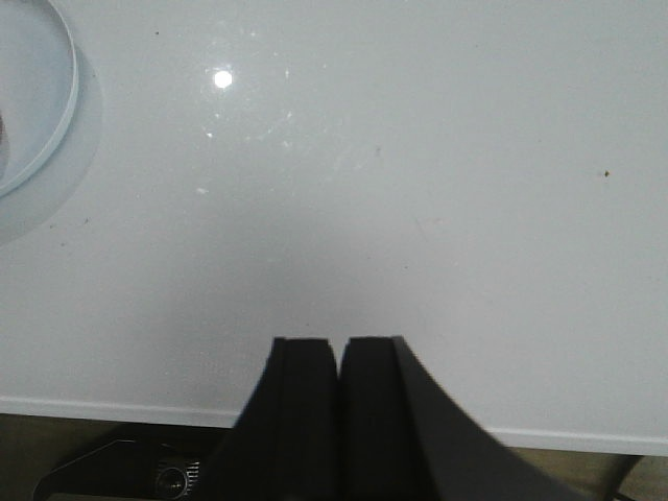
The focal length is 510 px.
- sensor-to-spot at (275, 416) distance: 8.5 cm
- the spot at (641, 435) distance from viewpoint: 30.2 cm
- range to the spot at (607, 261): 32.7 cm
